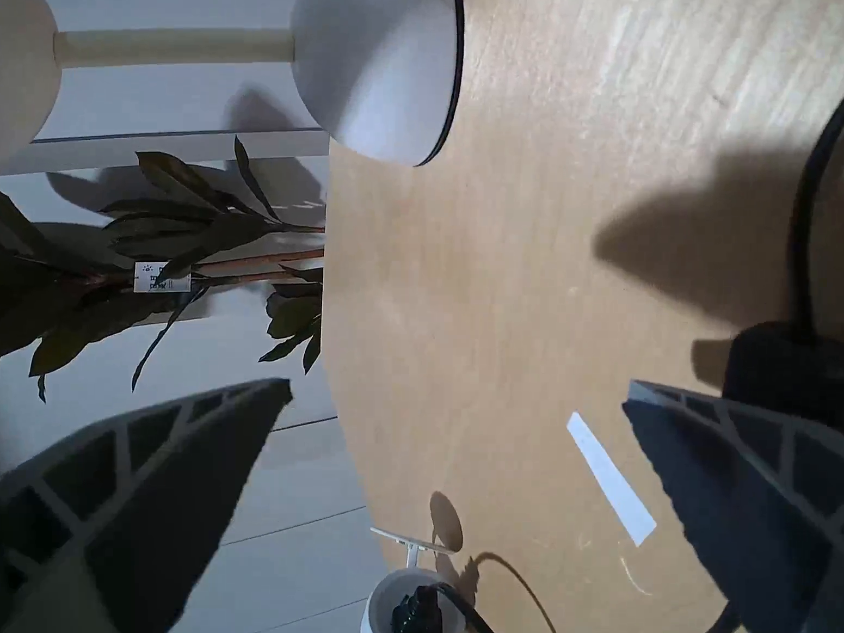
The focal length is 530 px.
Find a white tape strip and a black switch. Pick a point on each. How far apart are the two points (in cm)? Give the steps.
White tape strip: pixel (613, 479), depth ~ 16.3 cm
Black switch: pixel (798, 366), depth ~ 9.0 cm
Difference in the image plane ~ 5.5 cm
Depth difference = 16.3 - 9.0 = 7.3 cm
Total distance = sqrt(difference in the image plane**2 + depth difference**2) = sqrt(5.5**2 + 7.3**2) = 9.1 cm
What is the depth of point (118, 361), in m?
1.665
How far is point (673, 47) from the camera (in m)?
0.125
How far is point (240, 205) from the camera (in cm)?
134.0
